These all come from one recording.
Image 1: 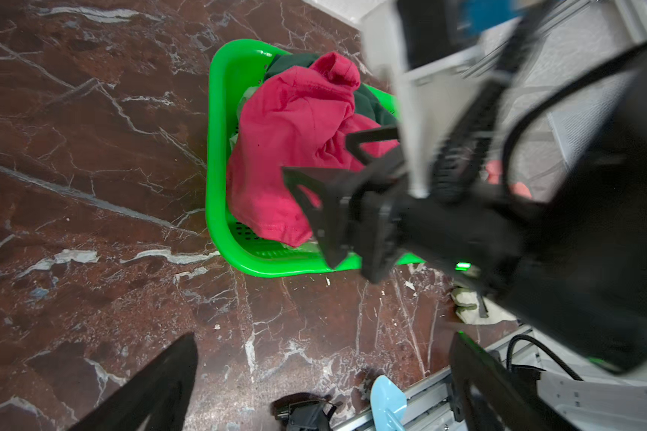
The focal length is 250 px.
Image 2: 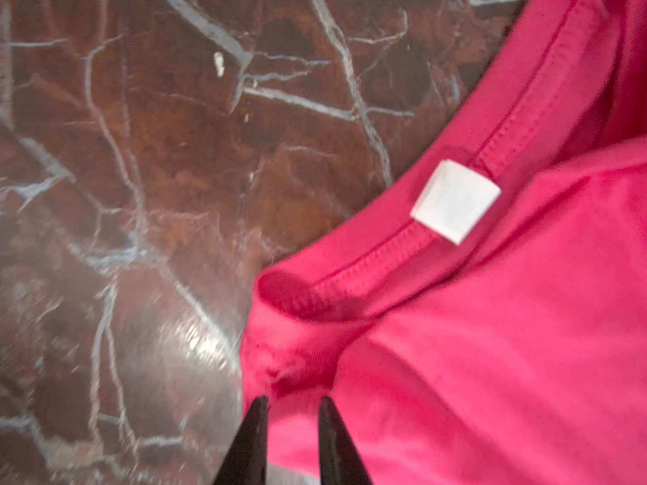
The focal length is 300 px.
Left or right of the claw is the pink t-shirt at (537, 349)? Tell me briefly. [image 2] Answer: Right!
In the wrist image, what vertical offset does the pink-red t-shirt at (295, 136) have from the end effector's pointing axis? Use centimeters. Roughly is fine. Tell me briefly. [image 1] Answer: You need 3 cm up.
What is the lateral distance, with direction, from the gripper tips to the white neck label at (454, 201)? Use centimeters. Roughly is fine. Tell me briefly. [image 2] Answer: 7 cm to the right.
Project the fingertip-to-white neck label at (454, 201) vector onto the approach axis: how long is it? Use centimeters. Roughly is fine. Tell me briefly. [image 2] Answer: Around 5 cm forward.
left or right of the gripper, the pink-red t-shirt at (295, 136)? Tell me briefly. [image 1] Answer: Left for the pink-red t-shirt at (295, 136).
